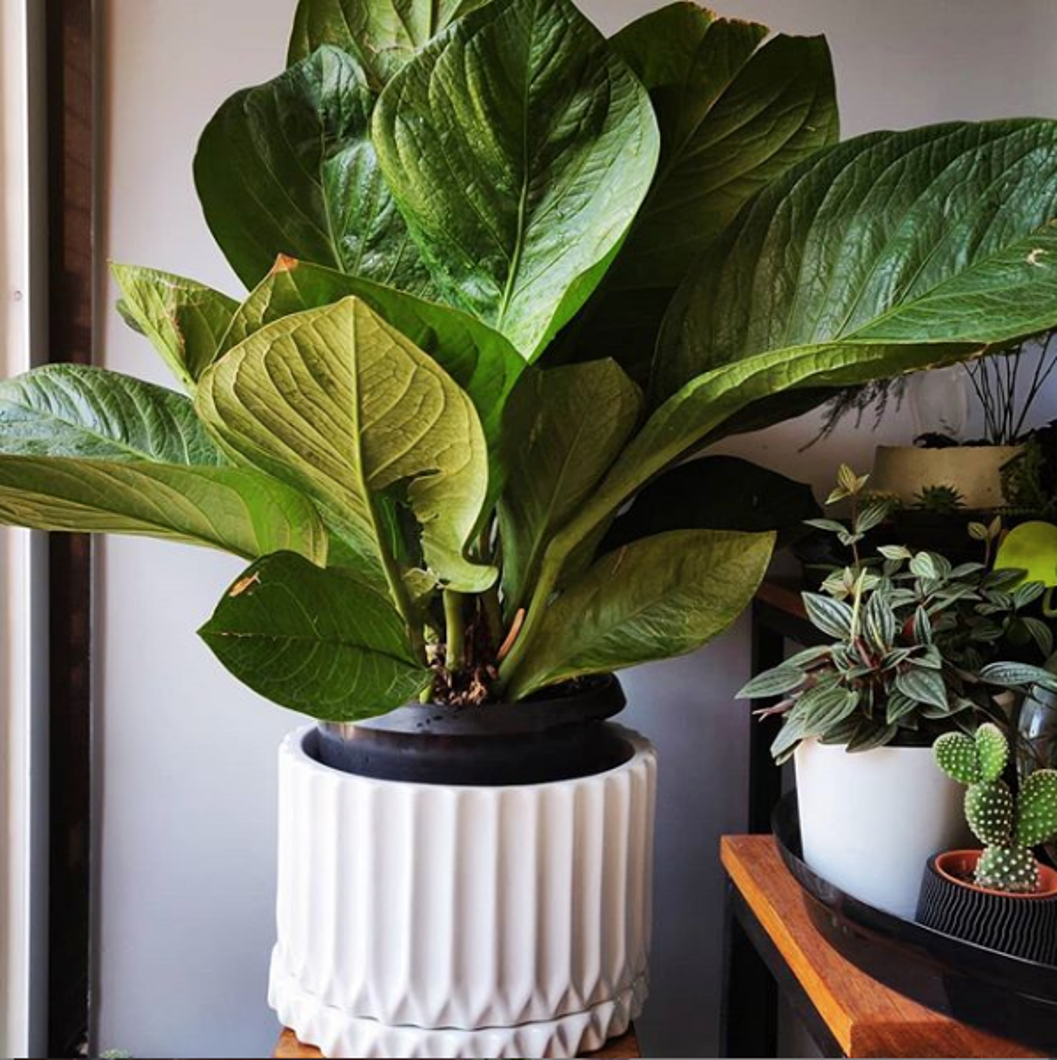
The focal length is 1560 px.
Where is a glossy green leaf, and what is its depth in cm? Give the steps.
Pixel: (408, 318)
Endpoints: (263, 283), (517, 374)
Size in pixels = √((517 - 263)² + (374 - 283)²) = 270 px
True size ≈ 12.6 cm
Depth = focal length · true size / size in pixels = 1560 · 12.6 / 270 = 72.8 cm
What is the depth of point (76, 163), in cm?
113.7
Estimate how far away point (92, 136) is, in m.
1.13
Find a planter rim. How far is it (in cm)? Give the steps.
Pixel: (334, 773)
Endpoints: (281, 748), (655, 752)
Size in pixels = √((655 - 281)² + (752 - 748)²) = 374 px
True size ≈ 21.7 cm
Depth = focal length · true size / size in pixels = 1560 · 21.7 / 374 = 90.5 cm
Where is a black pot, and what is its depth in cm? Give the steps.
Pixel: (486, 739)
Endpoints: (309, 753), (620, 729)
Size in pixels = √((620 - 309)² + (753 - 729)²) = 312 px
True size ≈ 16.8 cm
Depth = focal length · true size / size in pixels = 1560 · 16.8 / 312 = 84.0 cm
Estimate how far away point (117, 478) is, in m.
0.80
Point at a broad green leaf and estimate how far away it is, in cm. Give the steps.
Pixel: (726, 403)
Endpoints: (553, 547), (966, 346)
Size in pixels = √((966 - 553)² + (547 - 346)²) = 459 px
True size ≈ 23.5 cm
Depth = focal length · true size / size in pixels = 1560 · 23.5 / 459 = 79.9 cm
